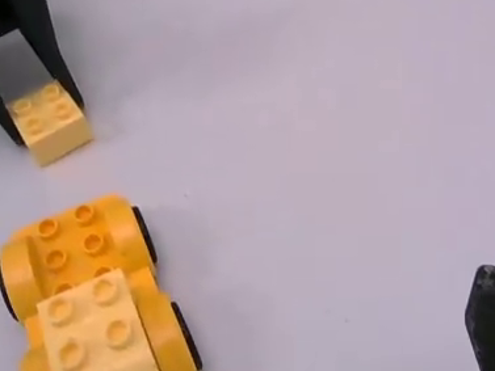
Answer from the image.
Q: How deep is the yellow brick at column 103, row 366 relative to the fingertips, in the gripper's pointing direction? (in mm) A rough figure will do.
A: approx. 42 mm
Q: Please report the up or down distance, in the wrist camera image, between the gripper's pointing line and the yellow brick at column 103, row 366. (in mm) A rough figure will do.
A: down 74 mm
Q: how far is the yellow brick at column 103, row 366 off the gripper centerline, left or right? (in mm) A rough figure will do.
A: left 37 mm
